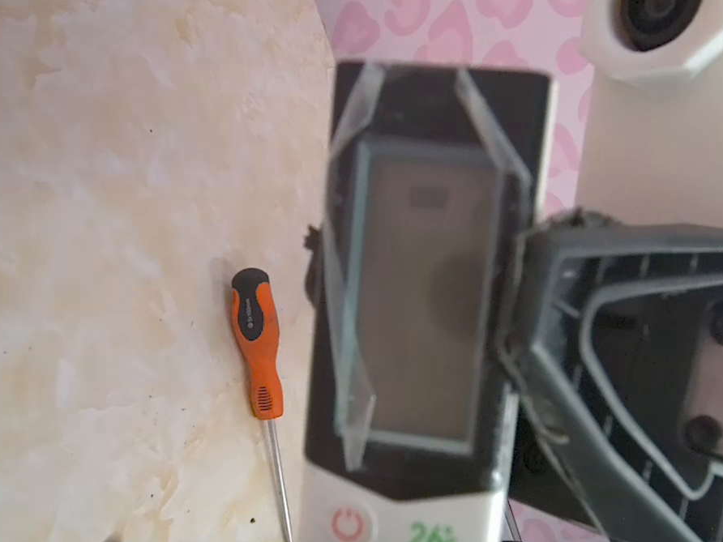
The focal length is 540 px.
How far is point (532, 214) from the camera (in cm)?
7.0
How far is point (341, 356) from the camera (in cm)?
7.4
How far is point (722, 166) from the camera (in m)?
0.14
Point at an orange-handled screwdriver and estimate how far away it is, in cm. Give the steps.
Location: (252, 320)
Opposite edges: (244, 269), (291, 527)
Size in the image = sqrt((291 - 244)**2 + (527 - 269)**2) = 262 px
Real size ~ 18.2 cm
Distance = focal length * real size / size in the image = 540 * 18.2 / 262 = 37.5 cm
